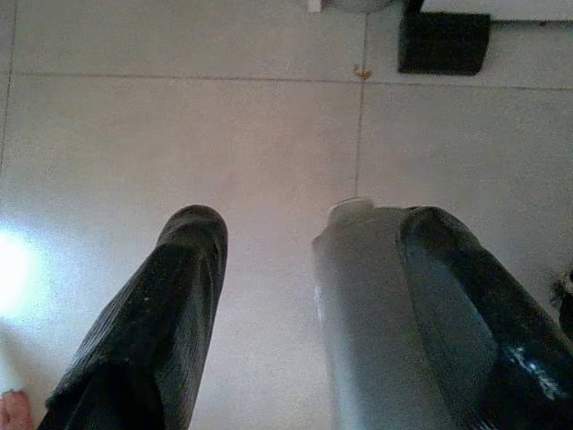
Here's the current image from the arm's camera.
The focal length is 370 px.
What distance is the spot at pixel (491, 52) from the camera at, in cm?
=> Somewhere near 53.0 cm.
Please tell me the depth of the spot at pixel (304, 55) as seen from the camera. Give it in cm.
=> The spot at pixel (304, 55) sits about 56.5 cm away.
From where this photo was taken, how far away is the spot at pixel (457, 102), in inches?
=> Somewhere near 21.0 in.
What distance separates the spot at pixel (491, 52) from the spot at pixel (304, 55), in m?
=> About 0.275 m apart.
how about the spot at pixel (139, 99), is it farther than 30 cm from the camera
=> yes
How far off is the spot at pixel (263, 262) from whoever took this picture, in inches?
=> Close to 21.7 in.
